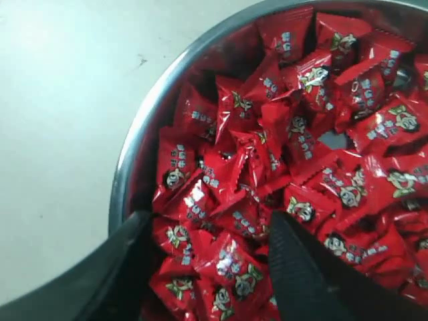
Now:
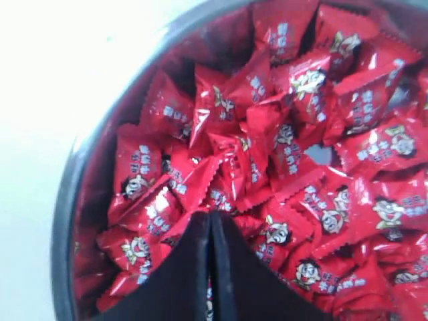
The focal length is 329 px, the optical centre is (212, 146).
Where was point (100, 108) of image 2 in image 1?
[141, 115]
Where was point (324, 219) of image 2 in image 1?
[342, 195]
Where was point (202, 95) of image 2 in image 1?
[223, 100]
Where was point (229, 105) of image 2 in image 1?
[247, 106]
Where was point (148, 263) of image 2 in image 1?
[190, 246]
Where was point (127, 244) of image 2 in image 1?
[170, 230]
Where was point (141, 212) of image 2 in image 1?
[181, 203]
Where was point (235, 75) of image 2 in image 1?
[250, 78]
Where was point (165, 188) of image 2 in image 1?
[199, 180]
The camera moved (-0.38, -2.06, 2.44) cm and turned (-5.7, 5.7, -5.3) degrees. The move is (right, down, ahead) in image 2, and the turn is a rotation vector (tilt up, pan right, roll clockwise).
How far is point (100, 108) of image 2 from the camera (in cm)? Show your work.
In image 1: (141, 115)
Lens distortion: small
Without the rotation = (141, 115) rotated by (5.7, -5.7, 5.3) degrees = (109, 72)
Parallax in y = 72 - 108 = -36 px
Pixels from centre = 72 - 146 = -74 px
Depth = (focal length * move down - pixels from centre * move ahead) / parallax = (329 * (-2.06) - (-74) * 2.44) / (-36) = (-677.74 - (-180.56)) / (-36) = -497.18 / (-36) = 13.8 cm
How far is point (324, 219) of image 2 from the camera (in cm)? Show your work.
In image 1: (342, 195)
Lens distortion: small
Without the rotation = (342, 195) rotated by (5.7, -5.7, 5.3) degrees = (301, 171)
Parallax in y = 171 - 219 = -48 px
Pixels from centre = 171 - 146 = 25 px
Depth = (focal length * move down - pixels from centre * move ahead) / parallax = (329 * (-2.06) - 25 * 2.44) / (-48) = (-677.74 - 61) / (-48) = -738.74 / (-48) = 15.4 cm
